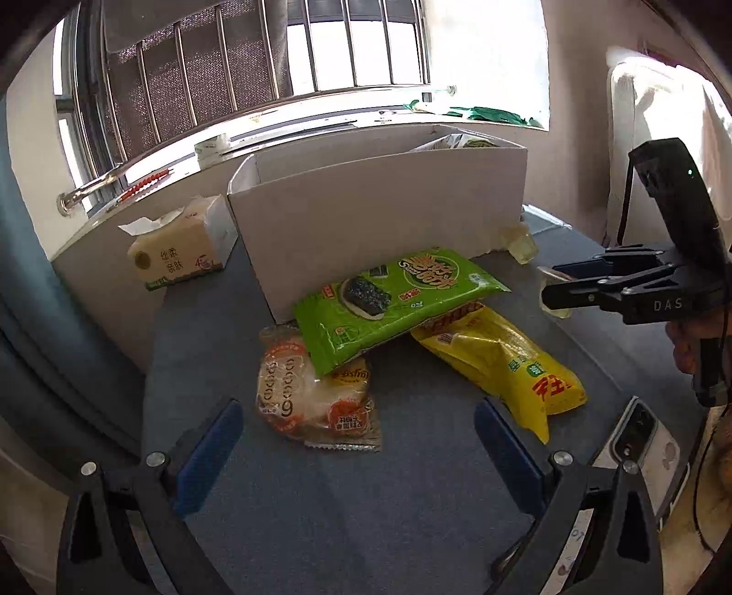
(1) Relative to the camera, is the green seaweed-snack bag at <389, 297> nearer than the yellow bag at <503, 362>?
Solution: No.
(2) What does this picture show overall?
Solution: A gripper's view of a dark table by a barred window, with packaged snacks in front of an open white box and a second, hand-held gripper on the right.
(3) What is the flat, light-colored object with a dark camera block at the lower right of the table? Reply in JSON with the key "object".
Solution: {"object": "smartphone"}
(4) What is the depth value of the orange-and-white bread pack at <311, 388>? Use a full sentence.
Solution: The distance between the camera and the orange-and-white bread pack at <311, 388> comes out to 169 millimeters.
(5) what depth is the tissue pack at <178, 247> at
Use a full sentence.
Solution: Along the camera's viewing axis, the tissue pack at <178, 247> is 289 millimeters out.
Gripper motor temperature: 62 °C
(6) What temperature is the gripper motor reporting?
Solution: 62 °C
